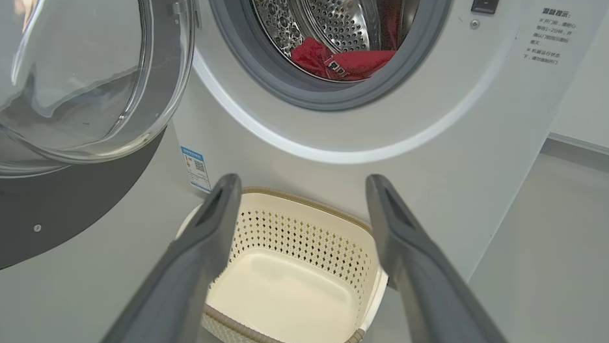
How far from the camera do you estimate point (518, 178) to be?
1.132ft

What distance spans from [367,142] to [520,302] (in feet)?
1.28

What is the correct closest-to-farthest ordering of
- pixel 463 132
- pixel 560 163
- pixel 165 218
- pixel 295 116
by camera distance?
pixel 463 132 < pixel 295 116 < pixel 165 218 < pixel 560 163

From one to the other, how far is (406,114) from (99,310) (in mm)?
544

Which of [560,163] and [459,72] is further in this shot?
[560,163]

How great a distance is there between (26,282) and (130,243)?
17.5 centimetres

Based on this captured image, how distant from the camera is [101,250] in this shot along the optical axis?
1.921 ft

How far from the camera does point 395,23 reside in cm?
64.0

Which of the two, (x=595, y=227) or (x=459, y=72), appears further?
(x=595, y=227)

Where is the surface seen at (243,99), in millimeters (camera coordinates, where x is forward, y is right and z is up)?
(497, -97, 113)

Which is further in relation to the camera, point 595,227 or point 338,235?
point 595,227

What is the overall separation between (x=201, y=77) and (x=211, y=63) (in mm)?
27

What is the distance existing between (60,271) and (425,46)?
67.3cm

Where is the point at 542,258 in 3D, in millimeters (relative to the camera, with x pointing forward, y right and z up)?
(617, 445, -161)

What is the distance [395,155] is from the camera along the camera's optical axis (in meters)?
0.40

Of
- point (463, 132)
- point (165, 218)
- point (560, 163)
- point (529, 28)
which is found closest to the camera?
point (529, 28)

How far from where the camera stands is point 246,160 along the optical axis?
0.55 meters

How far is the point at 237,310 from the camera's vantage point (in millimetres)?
507

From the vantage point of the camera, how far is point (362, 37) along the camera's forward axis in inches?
26.97

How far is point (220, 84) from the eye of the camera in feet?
1.64

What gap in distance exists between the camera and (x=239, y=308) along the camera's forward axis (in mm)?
509

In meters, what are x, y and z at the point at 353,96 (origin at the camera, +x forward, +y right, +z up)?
(0.397, 0.061, 0.094)

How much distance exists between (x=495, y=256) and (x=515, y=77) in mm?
436
